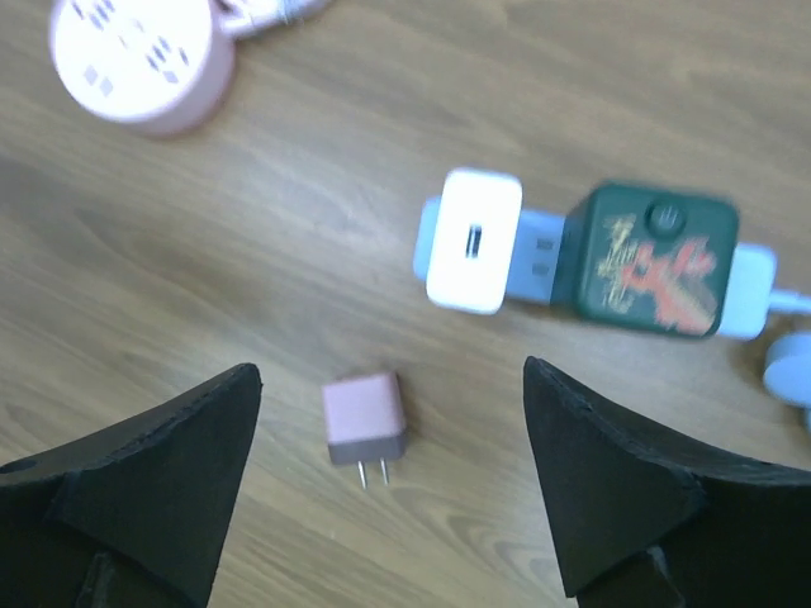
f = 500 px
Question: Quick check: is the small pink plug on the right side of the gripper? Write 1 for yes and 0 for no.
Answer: 0

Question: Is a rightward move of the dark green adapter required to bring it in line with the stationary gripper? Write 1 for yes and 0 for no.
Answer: 0

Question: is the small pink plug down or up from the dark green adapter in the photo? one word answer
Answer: Down.

